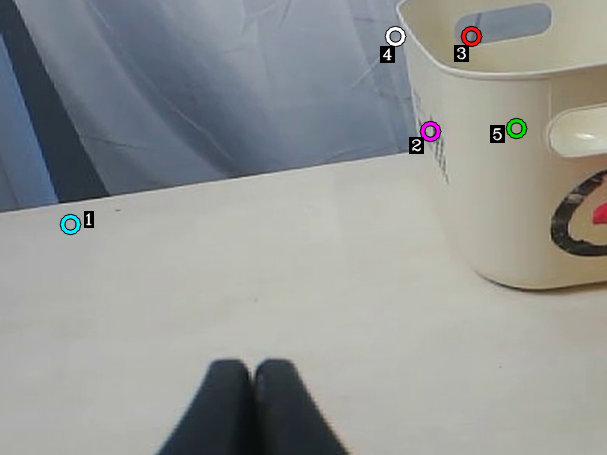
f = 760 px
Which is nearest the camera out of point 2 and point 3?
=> point 2
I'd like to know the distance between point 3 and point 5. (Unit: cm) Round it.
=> 41 centimetres
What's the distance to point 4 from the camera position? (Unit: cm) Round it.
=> 82 centimetres
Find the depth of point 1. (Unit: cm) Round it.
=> 67 centimetres
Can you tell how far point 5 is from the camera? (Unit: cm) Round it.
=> 42 centimetres
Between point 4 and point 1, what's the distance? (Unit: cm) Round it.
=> 39 centimetres
